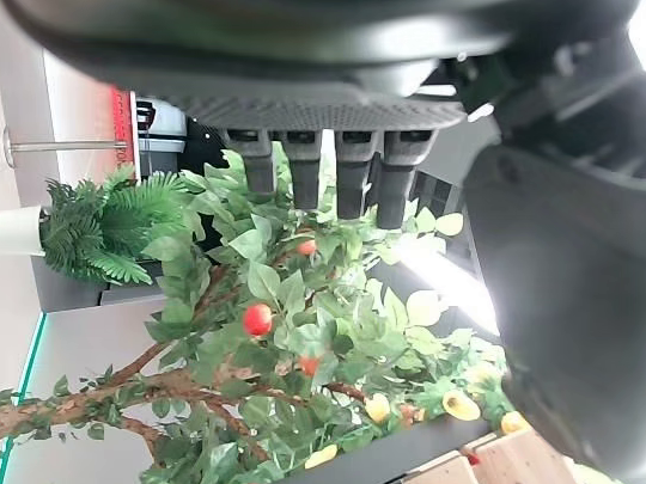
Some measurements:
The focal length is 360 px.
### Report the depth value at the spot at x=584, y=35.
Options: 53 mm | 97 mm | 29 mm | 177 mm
53 mm

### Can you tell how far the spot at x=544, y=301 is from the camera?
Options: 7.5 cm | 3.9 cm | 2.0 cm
7.5 cm

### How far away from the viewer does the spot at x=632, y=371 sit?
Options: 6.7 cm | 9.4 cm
6.7 cm

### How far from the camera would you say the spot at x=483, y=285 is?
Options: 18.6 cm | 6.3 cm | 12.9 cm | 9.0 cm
9.0 cm

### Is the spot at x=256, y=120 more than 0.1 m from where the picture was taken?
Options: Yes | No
No

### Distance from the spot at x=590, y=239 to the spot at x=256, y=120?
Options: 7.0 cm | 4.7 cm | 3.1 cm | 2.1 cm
7.0 cm

